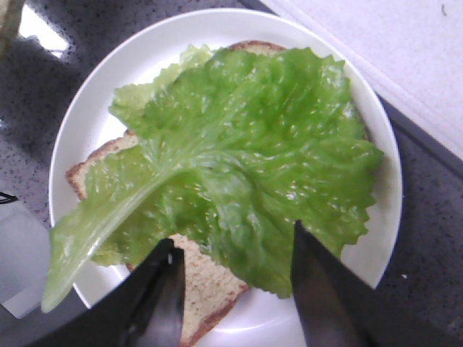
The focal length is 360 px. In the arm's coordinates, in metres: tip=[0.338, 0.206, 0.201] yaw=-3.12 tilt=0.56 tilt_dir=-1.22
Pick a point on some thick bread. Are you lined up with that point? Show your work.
Thick bread: pixel (213, 290)
Spot straight below the gripper: (252, 255)
Offset right in the picture ≈ -0.025 m
Offset up in the picture ≈ -0.019 m
Picture right, in the arm's axes = (cos(yaw), sin(yaw)) = (cos(-3.12), sin(-3.12)) = (-1.000, -0.022)
Picture up, in the arm's axes = (-sin(yaw), cos(yaw)) = (0.022, -1.000)
Move = offset right × picture right + offset up × picture up = -0.025 × (-1.000, -0.022) + (-0.019) × (0.022, -1.000) = (0.025, 0.020) m
New position = tip + move = (0.338, 0.206) + (0.025, 0.020) = (0.363, 0.226) m
Length of the move = √(0.025² + 0.020²) = 0.032 m
Lined up (within 0.02 m)? 0.032 ≥ 0.02, so no
